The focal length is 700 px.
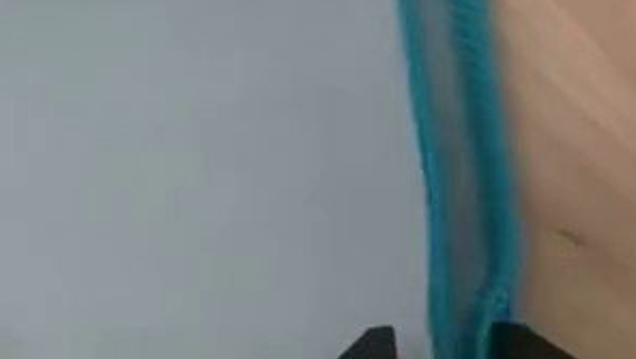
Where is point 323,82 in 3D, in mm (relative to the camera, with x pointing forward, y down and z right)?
(134, -18, 1)

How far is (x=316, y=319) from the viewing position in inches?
5.19

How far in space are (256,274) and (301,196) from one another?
0.018 m

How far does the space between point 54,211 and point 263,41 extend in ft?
0.201

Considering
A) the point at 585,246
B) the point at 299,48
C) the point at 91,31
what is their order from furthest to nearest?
the point at 91,31, the point at 299,48, the point at 585,246

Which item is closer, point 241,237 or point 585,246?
point 585,246

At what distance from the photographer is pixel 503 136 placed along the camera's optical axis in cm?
11.9

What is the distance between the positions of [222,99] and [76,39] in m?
0.039

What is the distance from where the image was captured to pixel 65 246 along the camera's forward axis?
15.7 cm

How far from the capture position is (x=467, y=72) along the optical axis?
0.123m

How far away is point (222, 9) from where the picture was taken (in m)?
0.143

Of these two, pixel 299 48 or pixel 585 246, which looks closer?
pixel 585 246

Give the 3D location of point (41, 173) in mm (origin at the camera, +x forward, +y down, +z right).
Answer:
(160, -1, -61)

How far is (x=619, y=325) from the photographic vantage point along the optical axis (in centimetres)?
11.0

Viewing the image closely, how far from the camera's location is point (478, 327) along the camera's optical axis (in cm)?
11.9

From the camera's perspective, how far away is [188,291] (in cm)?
14.4

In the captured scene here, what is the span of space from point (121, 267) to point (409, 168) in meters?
0.066

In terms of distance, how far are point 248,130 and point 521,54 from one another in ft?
0.177

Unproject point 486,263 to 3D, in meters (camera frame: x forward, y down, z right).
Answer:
(0.120, 0.015, 0.030)

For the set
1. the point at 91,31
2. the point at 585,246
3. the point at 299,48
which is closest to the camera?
the point at 585,246

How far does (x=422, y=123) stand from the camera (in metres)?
0.126

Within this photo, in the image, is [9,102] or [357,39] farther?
[9,102]

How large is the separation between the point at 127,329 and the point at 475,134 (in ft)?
0.274
